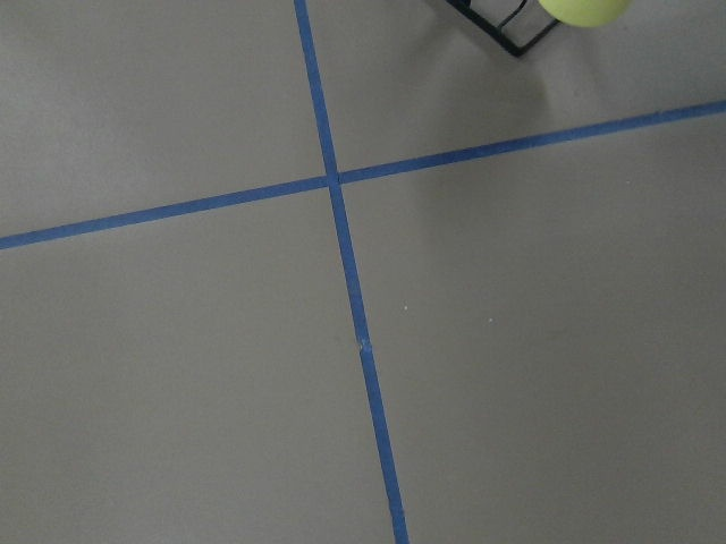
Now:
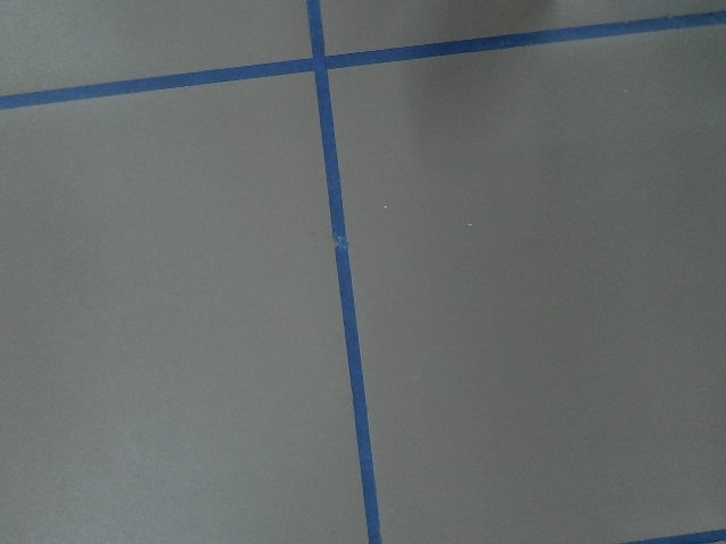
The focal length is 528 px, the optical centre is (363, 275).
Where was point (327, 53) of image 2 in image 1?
[339, 170]
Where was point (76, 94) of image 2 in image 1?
[109, 223]
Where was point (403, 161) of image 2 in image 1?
[418, 264]
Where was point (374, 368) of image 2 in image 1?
[406, 472]
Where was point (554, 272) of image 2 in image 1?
[578, 362]
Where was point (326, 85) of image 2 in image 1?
[340, 199]
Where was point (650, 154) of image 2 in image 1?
[659, 240]
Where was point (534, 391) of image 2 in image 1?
[572, 487]
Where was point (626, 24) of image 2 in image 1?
[619, 121]
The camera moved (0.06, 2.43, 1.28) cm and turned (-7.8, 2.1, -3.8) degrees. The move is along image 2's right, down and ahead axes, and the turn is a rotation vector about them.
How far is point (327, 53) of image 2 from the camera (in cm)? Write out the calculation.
Match in image 1: (339, 170)
Lens distortion: small
Without the rotation = (339, 170) rotated by (7.8, -2.1, 3.8) degrees = (328, 90)
Shift in y = 90 - 53 = 37 px
Pixels from centre = 90 - 275 = -185 px
Depth = (focal length * move down - pixels from centre * move ahead) / shift = (528 * 2.43 - (-185) * 1.28) / 37 = (1283.04 - (-236.8)) / 37 = 1519.84 / 37 = 41.1 cm
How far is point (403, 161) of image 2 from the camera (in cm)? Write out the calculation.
Match in image 1: (418, 264)
Lens distortion: small
Without the rotation = (418, 264) rotated by (7.8, -2.1, 3.8) degrees = (402, 195)
Shift in y = 195 - 161 = 34 px
Pixels from centre = 195 - 275 = -80 px
Depth = (focal length * move down - pixels from centre * move ahead) / shift = (528 * 2.43 - (-80) * 1.28) / 34 = (1283.04 - (-102.4)) / 34 = 1385.44 / 34 = 40.7 cm
